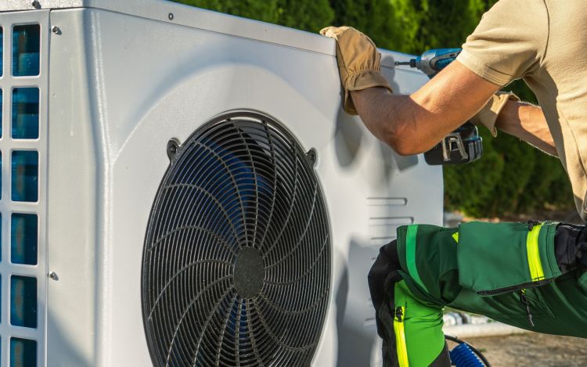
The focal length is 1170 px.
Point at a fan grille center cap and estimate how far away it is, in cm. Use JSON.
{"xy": [248, 272], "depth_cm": 203.3}
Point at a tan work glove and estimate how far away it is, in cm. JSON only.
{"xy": [356, 62], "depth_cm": 225.1}
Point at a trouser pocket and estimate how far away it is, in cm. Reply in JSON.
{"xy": [505, 257], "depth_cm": 205.5}
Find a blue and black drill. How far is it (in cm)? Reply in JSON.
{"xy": [461, 136], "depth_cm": 243.1}
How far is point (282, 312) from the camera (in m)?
2.124
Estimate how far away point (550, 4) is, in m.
2.056
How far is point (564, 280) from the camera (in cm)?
206.4
